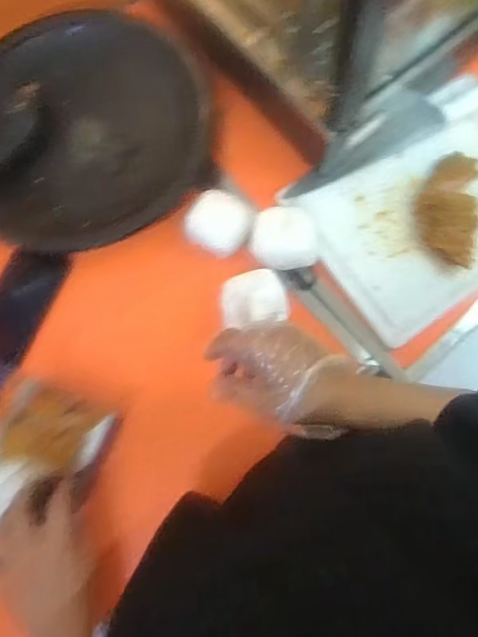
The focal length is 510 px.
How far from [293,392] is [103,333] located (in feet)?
0.945

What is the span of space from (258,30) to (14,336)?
0.460 m

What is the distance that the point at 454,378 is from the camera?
142.2cm

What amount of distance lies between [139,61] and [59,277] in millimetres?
306

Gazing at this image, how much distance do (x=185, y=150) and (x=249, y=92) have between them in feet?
0.367

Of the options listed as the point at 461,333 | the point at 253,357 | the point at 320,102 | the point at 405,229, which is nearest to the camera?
the point at 253,357

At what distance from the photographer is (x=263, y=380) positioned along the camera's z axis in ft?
1.439

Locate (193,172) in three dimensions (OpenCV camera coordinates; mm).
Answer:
(-59, -189, 636)

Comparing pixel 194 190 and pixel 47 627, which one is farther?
pixel 194 190

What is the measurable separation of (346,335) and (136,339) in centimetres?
25.5

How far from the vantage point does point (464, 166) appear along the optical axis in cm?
61.7

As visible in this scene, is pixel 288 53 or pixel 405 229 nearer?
pixel 288 53

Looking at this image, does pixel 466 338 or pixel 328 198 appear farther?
pixel 466 338

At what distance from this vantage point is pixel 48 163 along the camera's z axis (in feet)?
2.109

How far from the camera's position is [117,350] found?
63.4 centimetres

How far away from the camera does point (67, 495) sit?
548mm

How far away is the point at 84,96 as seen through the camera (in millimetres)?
652

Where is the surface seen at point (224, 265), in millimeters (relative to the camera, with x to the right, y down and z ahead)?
(-17, -70, 644)

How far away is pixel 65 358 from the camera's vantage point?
0.614 m

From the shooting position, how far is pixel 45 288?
643 mm

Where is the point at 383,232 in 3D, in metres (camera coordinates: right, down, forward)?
(0.182, -0.110, 0.625)

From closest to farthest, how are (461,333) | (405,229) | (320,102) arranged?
(320,102)
(405,229)
(461,333)

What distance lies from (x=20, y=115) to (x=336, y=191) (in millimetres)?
418
